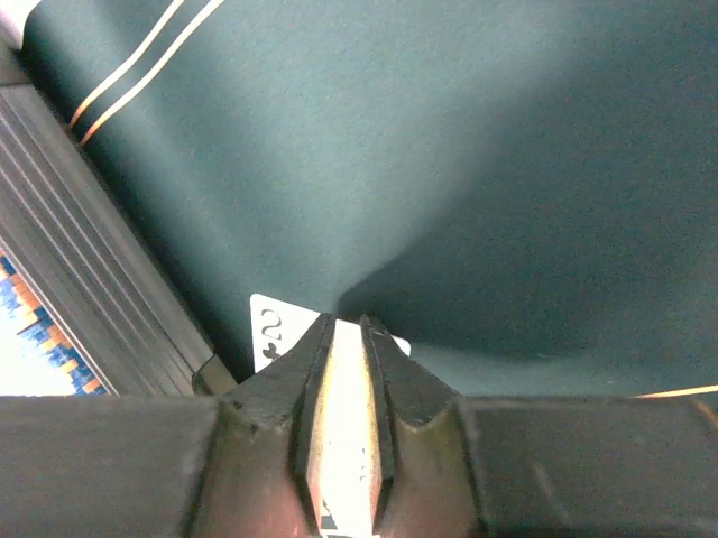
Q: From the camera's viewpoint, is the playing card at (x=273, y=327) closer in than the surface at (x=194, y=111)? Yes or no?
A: No.
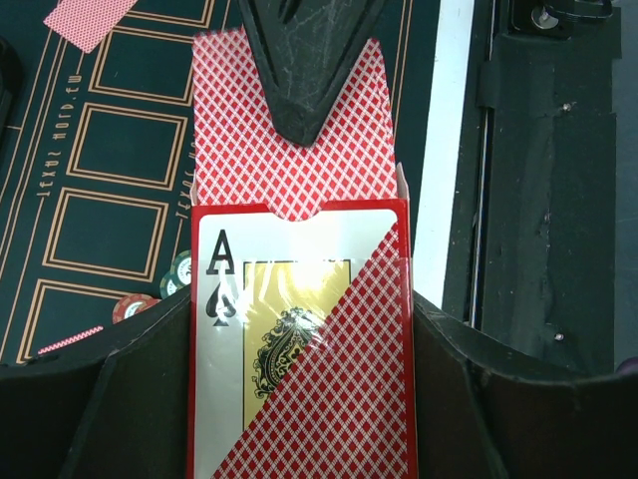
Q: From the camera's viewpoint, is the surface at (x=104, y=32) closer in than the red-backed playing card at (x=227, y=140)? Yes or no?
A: No.
